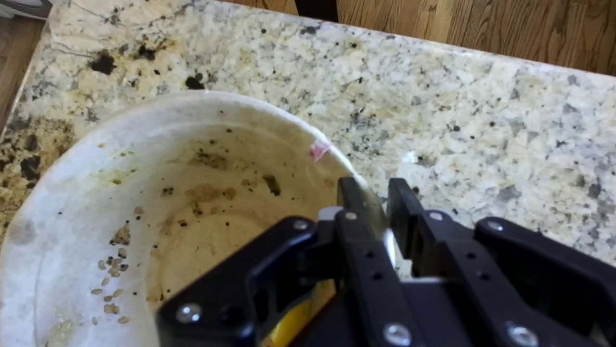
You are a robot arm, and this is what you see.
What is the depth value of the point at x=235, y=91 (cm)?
25.5 cm
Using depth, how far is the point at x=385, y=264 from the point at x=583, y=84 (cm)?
21.7 cm
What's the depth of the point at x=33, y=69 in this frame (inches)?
11.1 in
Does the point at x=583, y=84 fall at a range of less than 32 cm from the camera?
Yes
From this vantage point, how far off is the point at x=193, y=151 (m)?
0.189 m
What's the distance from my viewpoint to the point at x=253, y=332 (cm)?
8.7 cm
